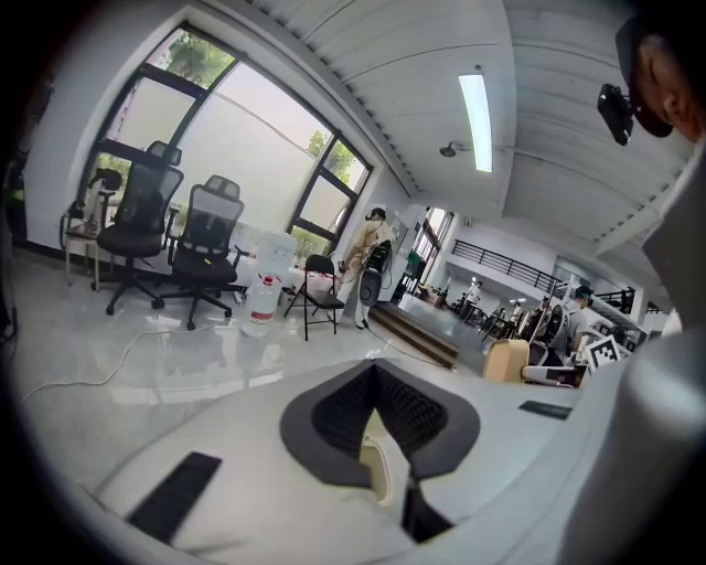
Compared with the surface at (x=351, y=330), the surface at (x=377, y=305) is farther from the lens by 98 cm.
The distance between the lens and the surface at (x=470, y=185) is 223 cm.
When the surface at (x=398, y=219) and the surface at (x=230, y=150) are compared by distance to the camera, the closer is the surface at (x=230, y=150).
